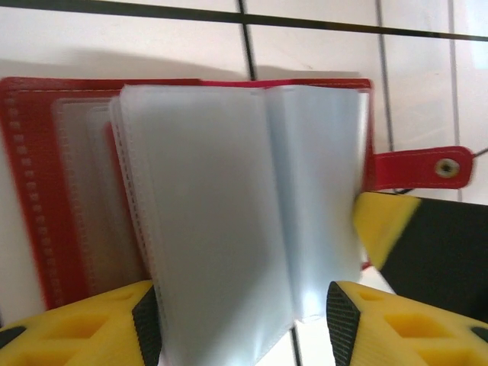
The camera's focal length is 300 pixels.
Wrist camera up/down from the gripper's centerline toward the red strap at 423,167: up
approach-axis distance from fingertips to the red strap at 423,167 (cm): 7
left or right from the fingertips to the red strap at 423,167: right
